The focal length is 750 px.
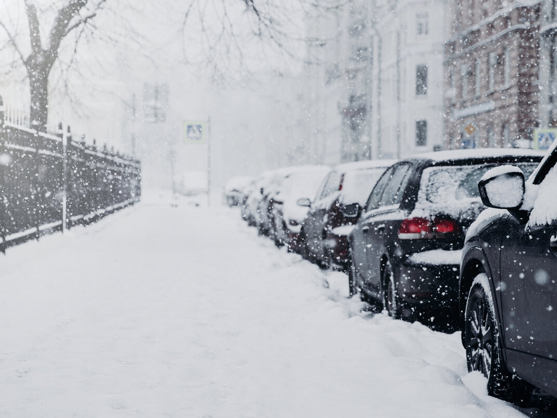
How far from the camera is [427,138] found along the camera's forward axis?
45727 mm

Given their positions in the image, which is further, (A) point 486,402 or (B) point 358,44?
(B) point 358,44

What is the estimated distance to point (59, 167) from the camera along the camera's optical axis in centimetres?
1573

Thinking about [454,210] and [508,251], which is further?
[454,210]

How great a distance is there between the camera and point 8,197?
36.5 feet

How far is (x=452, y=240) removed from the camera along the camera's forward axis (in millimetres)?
6351

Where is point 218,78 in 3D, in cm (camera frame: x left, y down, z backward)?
(117, -253, -1469)

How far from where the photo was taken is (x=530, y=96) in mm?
30393

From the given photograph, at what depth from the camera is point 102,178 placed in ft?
72.9

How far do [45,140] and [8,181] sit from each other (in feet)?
11.2

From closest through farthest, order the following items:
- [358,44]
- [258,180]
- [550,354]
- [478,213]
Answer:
[550,354]
[478,213]
[258,180]
[358,44]

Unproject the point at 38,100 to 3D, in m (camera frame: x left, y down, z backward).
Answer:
(5.85, -2.64, -18.46)

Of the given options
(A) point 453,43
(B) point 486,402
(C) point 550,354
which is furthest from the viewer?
(A) point 453,43

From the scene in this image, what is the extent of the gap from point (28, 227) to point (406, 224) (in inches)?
316

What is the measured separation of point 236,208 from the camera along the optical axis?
118 feet

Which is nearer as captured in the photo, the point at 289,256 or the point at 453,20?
the point at 289,256

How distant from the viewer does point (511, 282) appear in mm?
3941

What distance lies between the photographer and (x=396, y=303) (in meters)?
6.70

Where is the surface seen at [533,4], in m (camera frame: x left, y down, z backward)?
(-10.46, -8.35, -30.70)

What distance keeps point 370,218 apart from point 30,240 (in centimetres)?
704

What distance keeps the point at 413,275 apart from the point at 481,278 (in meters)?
1.81

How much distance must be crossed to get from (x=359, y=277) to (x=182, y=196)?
4575cm

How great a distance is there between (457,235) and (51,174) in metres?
10.4
